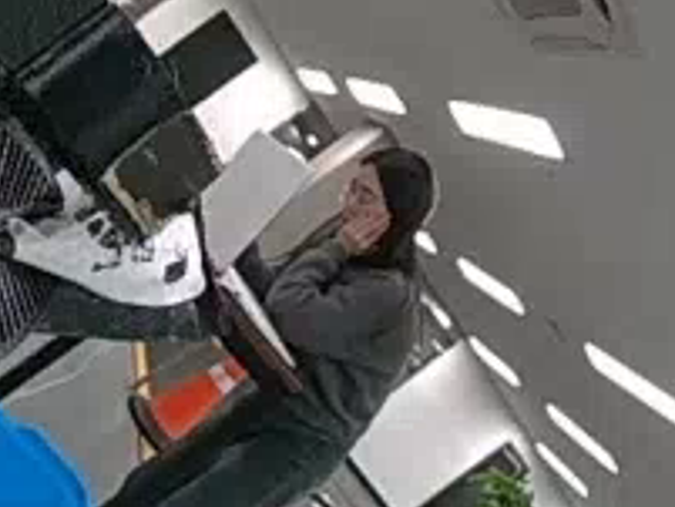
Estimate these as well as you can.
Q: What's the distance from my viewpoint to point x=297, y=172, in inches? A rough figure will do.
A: Roughly 53 in.
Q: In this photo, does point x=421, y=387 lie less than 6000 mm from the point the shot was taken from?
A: no
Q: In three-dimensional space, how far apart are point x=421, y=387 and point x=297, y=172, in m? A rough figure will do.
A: roughly 6.66 m
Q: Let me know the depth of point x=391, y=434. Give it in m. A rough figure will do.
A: It's 7.65 m away.
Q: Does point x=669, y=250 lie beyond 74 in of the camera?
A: yes
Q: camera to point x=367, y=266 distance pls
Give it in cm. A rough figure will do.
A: Approximately 167 cm.
